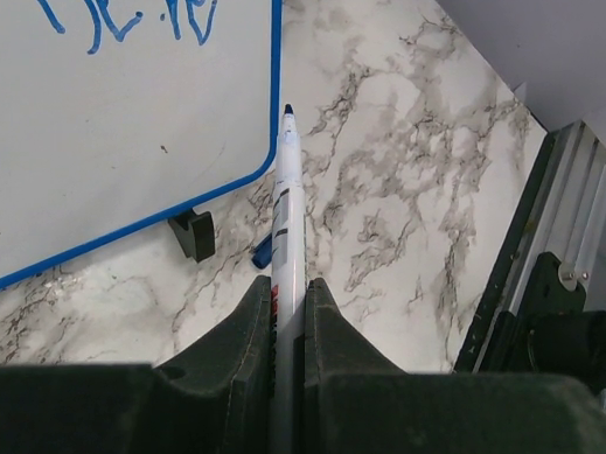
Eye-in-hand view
How far from the camera would you say the white blue-tipped marker at pixel (288, 180) is? Answer: 13.9 cm
Let me know the depth of the blue-framed white rectangular whiteboard at pixel (76, 144). Answer: 19.8 cm
the spot at (376, 123) or the spot at (533, 218) nearer to camera Answer: the spot at (376, 123)
How distant is the blue-framed white rectangular whiteboard at pixel (76, 144) from the spot at (37, 236)? Answer: 4.8 cm
Could you estimate how far the spot at (79, 350) is from the camera? Answer: 24.2 cm
